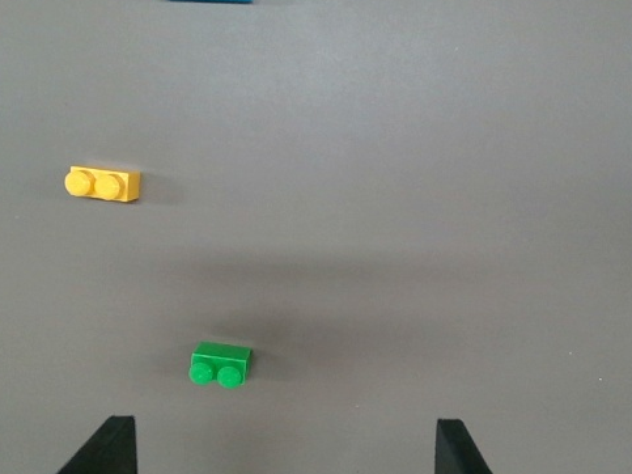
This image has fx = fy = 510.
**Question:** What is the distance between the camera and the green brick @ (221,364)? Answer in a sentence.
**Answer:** The distance from the camera to the green brick @ (221,364) is 581 mm.

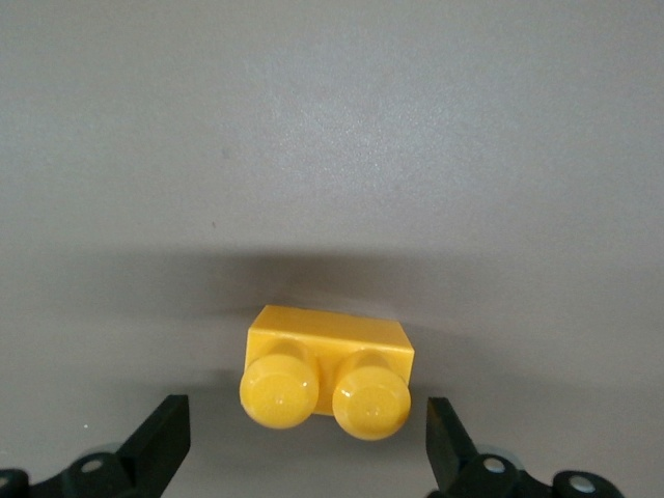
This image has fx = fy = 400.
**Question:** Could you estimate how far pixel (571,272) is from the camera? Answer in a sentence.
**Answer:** Judging by eye, pixel (571,272) is 182 mm from the camera.

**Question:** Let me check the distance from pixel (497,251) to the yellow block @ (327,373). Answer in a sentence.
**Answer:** A straight line from pixel (497,251) to the yellow block @ (327,373) would be 94 mm long.

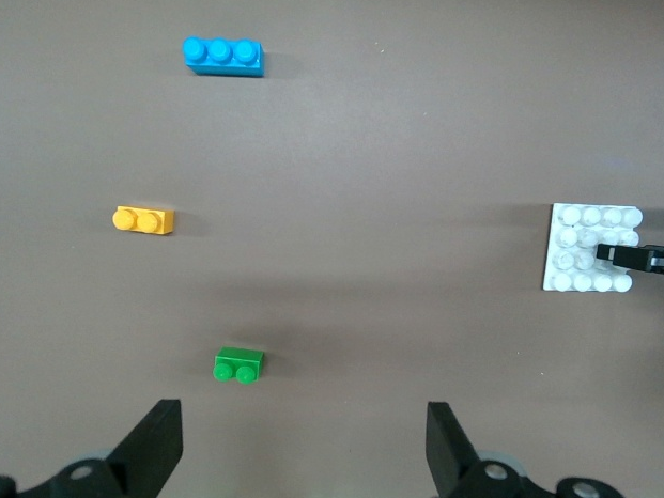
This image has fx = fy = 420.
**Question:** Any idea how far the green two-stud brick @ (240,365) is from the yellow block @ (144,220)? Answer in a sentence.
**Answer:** In the real scene, the green two-stud brick @ (240,365) and the yellow block @ (144,220) are separated by 237 mm, point to point.

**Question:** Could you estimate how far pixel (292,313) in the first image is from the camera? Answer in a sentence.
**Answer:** The image puts pixel (292,313) in the first image at a depth of 609 mm.

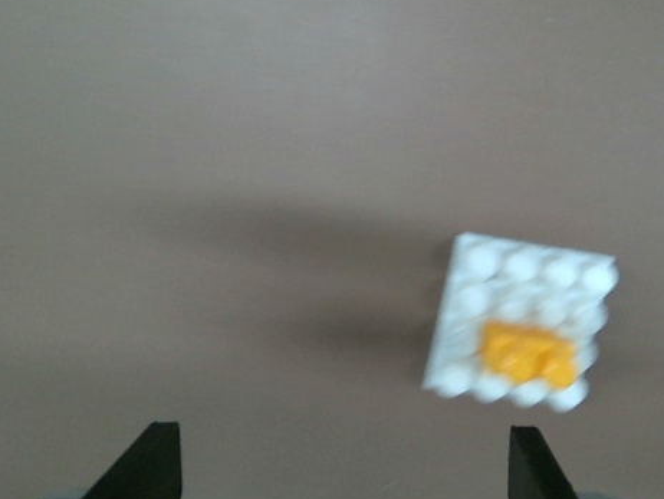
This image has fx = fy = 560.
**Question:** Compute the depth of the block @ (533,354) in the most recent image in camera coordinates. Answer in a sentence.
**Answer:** Relative to the camera, the block @ (533,354) in the most recent image sits at a depth of 412 mm.

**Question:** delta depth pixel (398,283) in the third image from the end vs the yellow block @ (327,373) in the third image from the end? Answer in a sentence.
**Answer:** From the camera, pixel (398,283) in the third image from the end is more distant than the yellow block @ (327,373) in the third image from the end by 33 mm.

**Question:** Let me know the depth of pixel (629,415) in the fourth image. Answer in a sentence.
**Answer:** The camera sees pixel (629,415) in the fourth image at a depth of 474 mm.

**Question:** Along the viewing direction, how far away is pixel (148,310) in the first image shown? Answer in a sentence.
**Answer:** The range from the camera to pixel (148,310) in the first image shown is 610 mm.

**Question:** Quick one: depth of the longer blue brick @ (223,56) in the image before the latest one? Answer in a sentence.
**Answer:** Looking through the camera, the longer blue brick @ (223,56) in the image before the latest one is about 515 mm away.

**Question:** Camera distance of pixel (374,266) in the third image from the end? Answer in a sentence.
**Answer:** The image puts pixel (374,266) in the third image from the end at a depth of 181 mm.

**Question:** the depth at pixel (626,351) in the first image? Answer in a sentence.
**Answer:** Seen from the camera, pixel (626,351) in the first image lies at a depth of 615 mm.

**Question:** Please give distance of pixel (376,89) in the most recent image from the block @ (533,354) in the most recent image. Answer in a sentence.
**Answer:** The estimated distance from the block @ (533,354) in the most recent image to pixel (376,89) in the most recent image is 230 mm.

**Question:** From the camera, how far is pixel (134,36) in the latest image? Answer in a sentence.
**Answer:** The image puts pixel (134,36) in the latest image at a depth of 389 mm.

